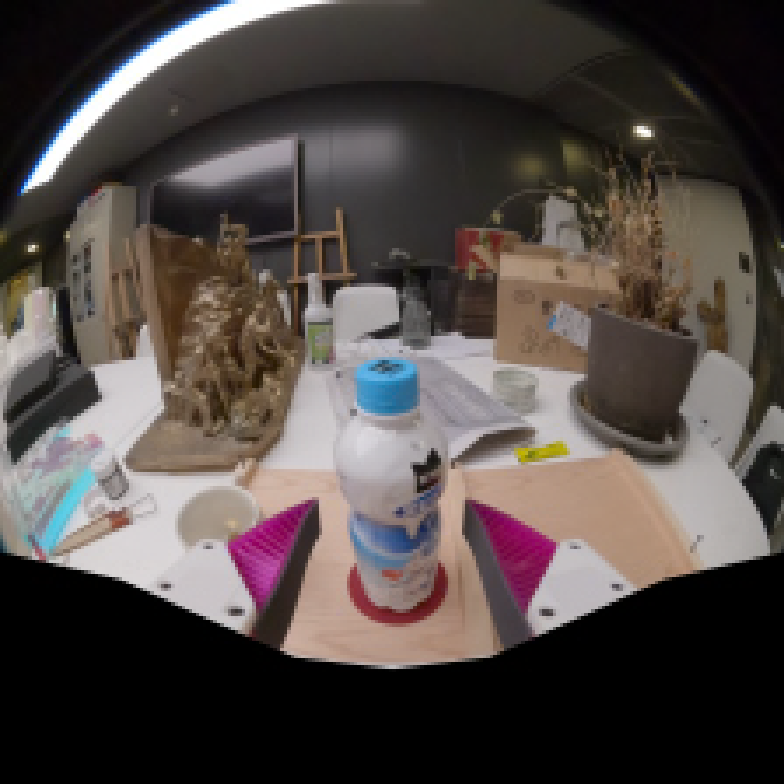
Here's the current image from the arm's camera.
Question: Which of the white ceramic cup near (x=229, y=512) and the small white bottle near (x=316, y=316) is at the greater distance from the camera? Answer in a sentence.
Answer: That's the small white bottle.

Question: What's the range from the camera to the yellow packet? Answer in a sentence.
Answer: Its depth is about 40.1 cm.

